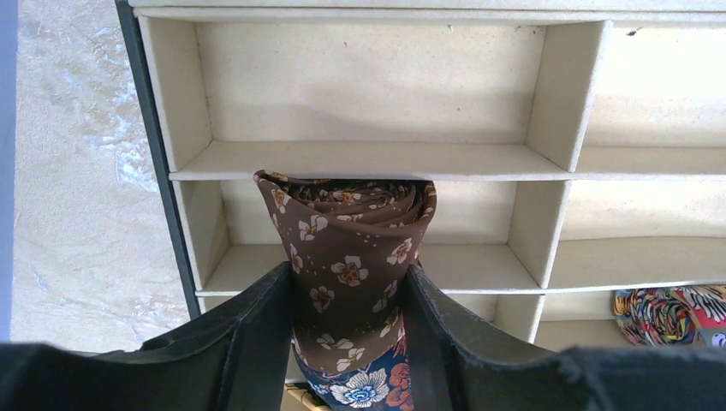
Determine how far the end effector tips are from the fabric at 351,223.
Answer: 4.3 cm
